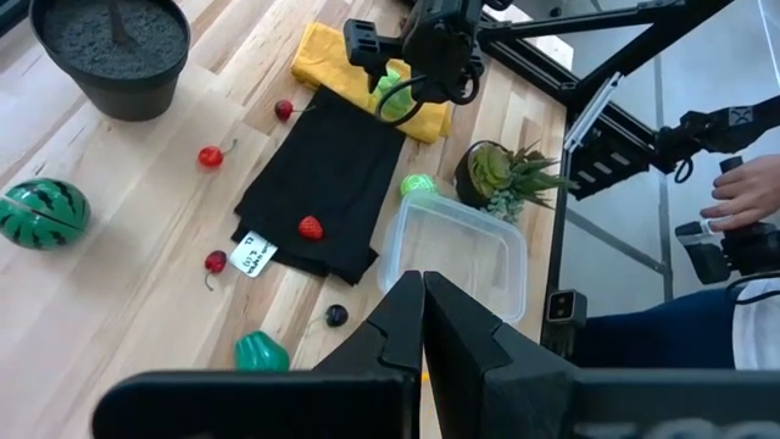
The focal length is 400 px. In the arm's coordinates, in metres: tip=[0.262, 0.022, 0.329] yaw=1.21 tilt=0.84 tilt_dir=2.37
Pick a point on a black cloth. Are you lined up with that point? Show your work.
Black cloth: at (323, 178)
Where the gripper would land if it went straight down: (266, 365)
Gap right in the image: about 0.041 m
Gap up in the image: about 0.222 m
Image right, in the arm's axes = (cos(yaw), sin(yaw)) = (cos(1.21), sin(1.21)) = (0.353, 0.936)
Image up, in the arm's axes = (-sin(yaw), cos(yaw)) = (-0.936, 0.353)
Move = gap right * image right + gap up * image up = 0.041 * (0.353, 0.936) + 0.222 * (-0.936, 0.353) = (-0.193, 0.117) m
Goal = tip + move = (0.262, 0.022) + (-0.193, 0.117) = (0.069, 0.139) m
Distance to move = sqrt((-0.193)^2 + 0.117^2) = 0.226 m
Lined up (within 0.02 m)? 0.226 >= 0.02, so no
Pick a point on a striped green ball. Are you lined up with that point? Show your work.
Striped green ball: at (44, 206)
Where the gripper would land if it went straight down: (266, 365)
Gap right in the image: about -0.200 m
Gap up in the image: about 0.114 m
Image right, in the arm's axes = (cos(yaw), sin(yaw)) = (cos(1.21), sin(1.21)) = (0.353, 0.936)
Image up, in the arm's axes = (-sin(yaw), cos(yaw)) = (-0.936, 0.353)
Move = gap right * image right + gap up * image up = -0.200 * (0.353, 0.936) + 0.114 * (-0.936, 0.353) = (-0.177, -0.147) m
Goal = tip + move = (0.262, 0.022) + (-0.177, -0.147) = (0.085, -0.125) m
Distance to move = sqrt((-0.177)^2 + (-0.147)^2) = 0.230 m
Lined up (within 0.02 m)? 0.230 >= 0.02, so no
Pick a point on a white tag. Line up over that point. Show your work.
White tag: at (250, 256)
Where the gripper would land if it went straight down: (266, 365)
Gap right in the image: about -0.031 m
Gap up in the image: about 0.111 m
Image right, in the arm's axes = (cos(yaw), sin(yaw)) = (cos(1.21), sin(1.21)) = (0.353, 0.936)
Image up, in the arm's axes = (-sin(yaw), cos(yaw)) = (-0.936, 0.353)
Move = gap right * image right + gap up * image up = -0.031 * (0.353, 0.936) + 0.111 * (-0.936, 0.353) = (-0.115, 0.010) m
Goal = tip + move = (0.262, 0.022) + (-0.115, 0.010) = (0.147, 0.032) m
Distance to move = sqrt((-0.115)^2 + 0.010^2) = 0.115 m
Lined up before moving (within 0.02 m)? 0.115 >= 0.02, so no
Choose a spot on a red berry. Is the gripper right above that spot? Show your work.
Red berry: at (310, 227)
Where the gripper would land if it went straight down: (266, 365)
Gap right in the image: about 0.028 m
Gap up in the image: about 0.149 m
Image right, in the arm's axes = (cos(yaw), sin(yaw)) = (cos(1.21), sin(1.21)) = (0.353, 0.936)
Image up, in the arm's axes = (-sin(yaw), cos(yaw)) = (-0.936, 0.353)
Move = gap right * image right + gap up * image up = 0.028 * (0.353, 0.936) + 0.149 * (-0.936, 0.353) = (-0.130, 0.079) m
Goal = tip + move = (0.262, 0.022) + (-0.130, 0.079) = (0.132, 0.101) m
Distance to move = sqrt((-0.130)^2 + 0.079^2) = 0.152 m
Lined up (within 0.02 m)? 0.152 >= 0.02, so no
